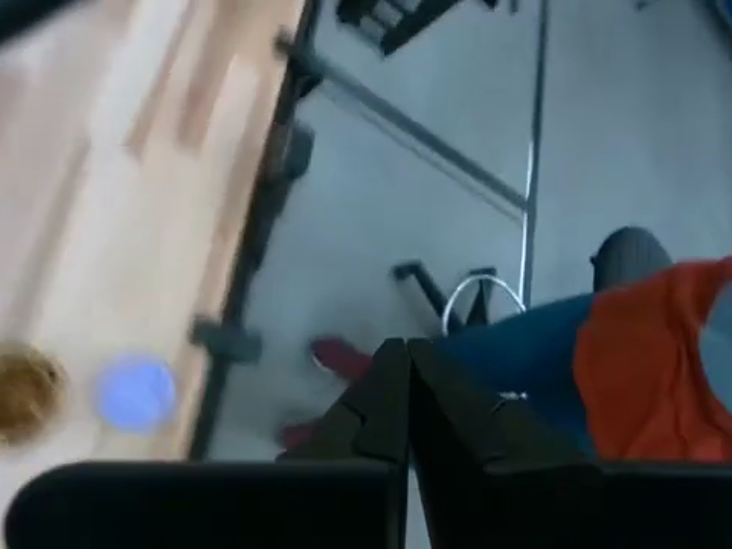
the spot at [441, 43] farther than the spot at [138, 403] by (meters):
1.54
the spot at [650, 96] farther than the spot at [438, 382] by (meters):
2.98
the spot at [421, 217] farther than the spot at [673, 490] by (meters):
1.62
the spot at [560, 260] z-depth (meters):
2.10
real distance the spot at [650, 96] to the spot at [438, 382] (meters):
3.63
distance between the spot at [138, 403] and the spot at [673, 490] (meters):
0.35
